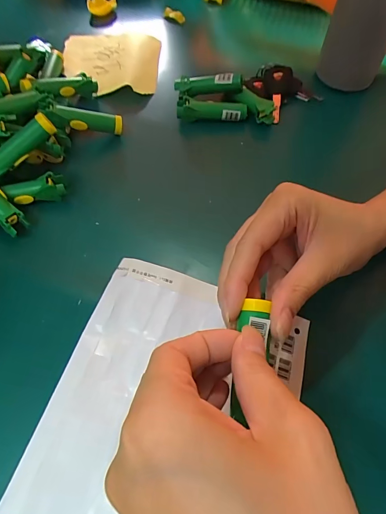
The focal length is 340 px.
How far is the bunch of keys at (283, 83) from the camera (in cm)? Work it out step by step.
Opposite edges: (246, 87), (323, 99)
Real size ~ 9.4 cm
Apparent size = sqrt((323 - 246)**2 + (99 - 87)**2) = 78 px
Depth = focal length * real size / apparent size = 340 * 9.4 / 78 = 41.0 cm
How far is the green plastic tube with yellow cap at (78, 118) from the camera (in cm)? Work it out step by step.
Opposite edges: (43, 113), (122, 127)
Real size ~ 8.4 cm
Apparent size = sqrt((122 - 43)**2 + (127 - 113)**2) = 80 px
Depth = focal length * real size / apparent size = 340 * 8.4 / 80 = 35.7 cm
